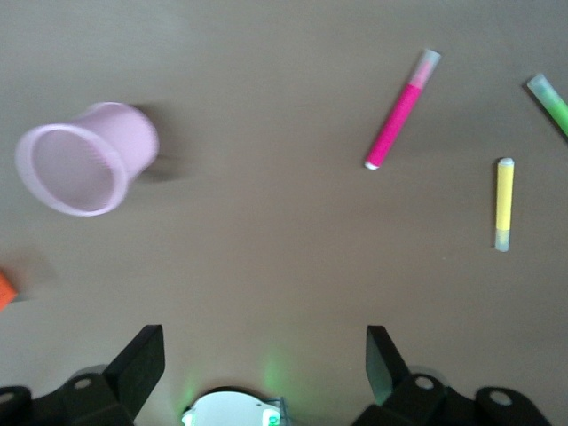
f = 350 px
which nearer the pink cup near (84, 160) or the spot at pixel (229, 292) - the pink cup near (84, 160)
viewer distance to the pink marker near (401, 110) - 37.0cm
the spot at pixel (224, 241) or the spot at pixel (501, 40) farther away - the spot at pixel (224, 241)
